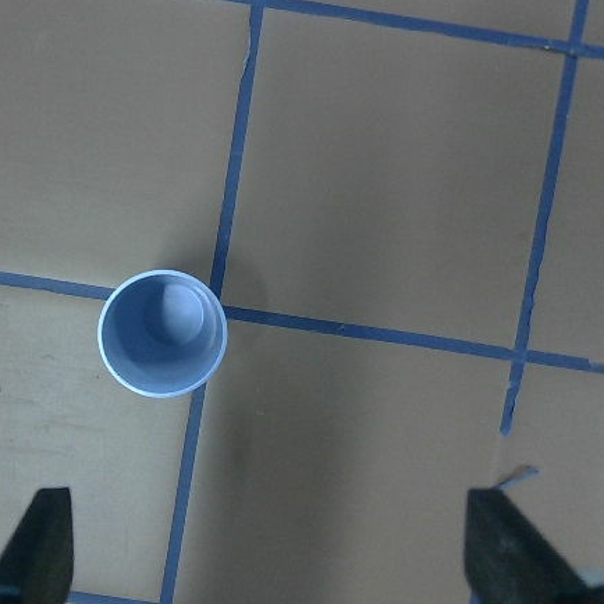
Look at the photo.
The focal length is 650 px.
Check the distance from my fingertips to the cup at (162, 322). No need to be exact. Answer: About 0.34 meters.
